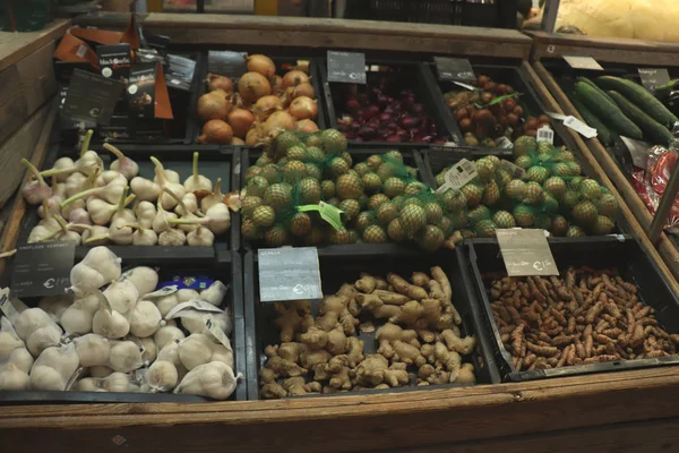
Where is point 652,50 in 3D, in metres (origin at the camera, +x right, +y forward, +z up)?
(1.95, 3.42, 1.10)

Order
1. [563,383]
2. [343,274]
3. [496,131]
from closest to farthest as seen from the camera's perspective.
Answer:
1. [563,383]
2. [343,274]
3. [496,131]

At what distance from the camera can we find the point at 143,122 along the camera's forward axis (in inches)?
96.4

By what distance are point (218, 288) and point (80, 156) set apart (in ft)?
2.95

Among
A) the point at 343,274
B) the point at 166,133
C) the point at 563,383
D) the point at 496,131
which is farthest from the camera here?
the point at 496,131

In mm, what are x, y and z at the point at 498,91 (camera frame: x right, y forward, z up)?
(913, 3145, 777)

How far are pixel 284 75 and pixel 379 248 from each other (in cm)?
149

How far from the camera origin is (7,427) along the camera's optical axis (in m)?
1.37

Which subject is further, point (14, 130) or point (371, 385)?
point (14, 130)

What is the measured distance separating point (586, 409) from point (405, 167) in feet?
3.76

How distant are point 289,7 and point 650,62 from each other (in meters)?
2.66

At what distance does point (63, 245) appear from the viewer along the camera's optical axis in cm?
179

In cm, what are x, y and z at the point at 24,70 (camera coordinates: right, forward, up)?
(-129, 223, 64)

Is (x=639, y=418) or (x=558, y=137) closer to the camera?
(x=639, y=418)

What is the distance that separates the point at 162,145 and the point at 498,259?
153 cm

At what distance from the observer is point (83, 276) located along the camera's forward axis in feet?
5.46

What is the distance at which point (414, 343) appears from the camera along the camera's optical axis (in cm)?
193

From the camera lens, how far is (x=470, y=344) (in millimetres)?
1860

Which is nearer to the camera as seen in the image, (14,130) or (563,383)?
(563,383)

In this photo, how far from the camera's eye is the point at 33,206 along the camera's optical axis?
209 centimetres

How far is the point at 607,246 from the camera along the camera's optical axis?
2244 mm

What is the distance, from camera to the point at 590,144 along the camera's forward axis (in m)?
2.74

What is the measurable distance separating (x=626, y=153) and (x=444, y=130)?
0.96 metres
